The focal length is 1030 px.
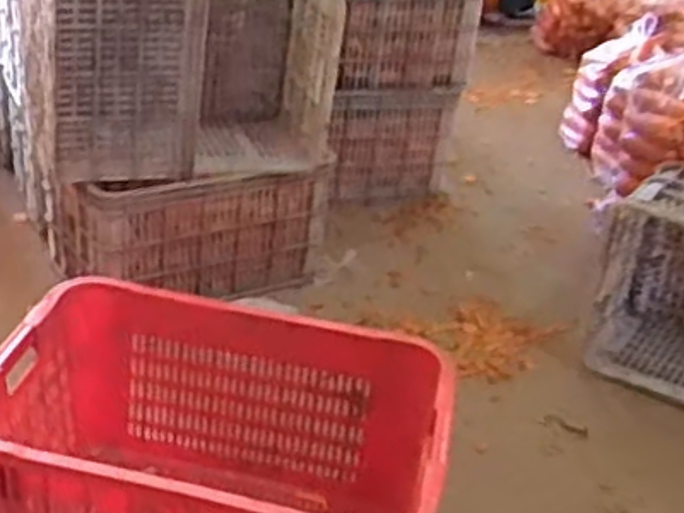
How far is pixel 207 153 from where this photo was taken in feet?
6.972

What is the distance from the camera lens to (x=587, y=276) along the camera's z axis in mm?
2423

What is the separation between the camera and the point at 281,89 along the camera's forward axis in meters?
2.455

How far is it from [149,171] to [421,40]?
42.30 inches

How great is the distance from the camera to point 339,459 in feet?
5.403

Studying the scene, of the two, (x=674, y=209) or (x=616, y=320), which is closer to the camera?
(x=674, y=209)

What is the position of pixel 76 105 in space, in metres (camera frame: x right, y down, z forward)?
(-0.492, -0.281, 1.888)

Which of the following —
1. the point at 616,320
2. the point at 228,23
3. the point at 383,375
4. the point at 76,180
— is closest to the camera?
the point at 383,375

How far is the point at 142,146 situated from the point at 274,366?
60.5 centimetres

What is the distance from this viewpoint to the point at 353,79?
278.8 cm

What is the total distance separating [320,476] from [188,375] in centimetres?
26.7

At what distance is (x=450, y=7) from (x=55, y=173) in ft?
4.320

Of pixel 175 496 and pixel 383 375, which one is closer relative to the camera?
pixel 175 496

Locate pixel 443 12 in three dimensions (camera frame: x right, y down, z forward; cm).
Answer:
(26.8, -64.9, 282.4)

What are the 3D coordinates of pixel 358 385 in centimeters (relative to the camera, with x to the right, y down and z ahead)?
(2.4, 19.7, 158.3)

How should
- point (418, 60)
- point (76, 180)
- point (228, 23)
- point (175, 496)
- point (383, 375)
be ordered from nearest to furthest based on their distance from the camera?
point (175, 496) → point (383, 375) → point (76, 180) → point (228, 23) → point (418, 60)

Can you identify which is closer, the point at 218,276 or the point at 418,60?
the point at 218,276

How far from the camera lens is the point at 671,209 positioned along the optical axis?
212.5 cm

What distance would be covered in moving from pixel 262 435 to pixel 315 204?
75.7 centimetres

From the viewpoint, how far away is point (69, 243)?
2131 millimetres

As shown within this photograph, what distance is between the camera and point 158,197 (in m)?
2.047

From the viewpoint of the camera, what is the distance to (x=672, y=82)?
2637 mm

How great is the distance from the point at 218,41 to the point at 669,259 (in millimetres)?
1191
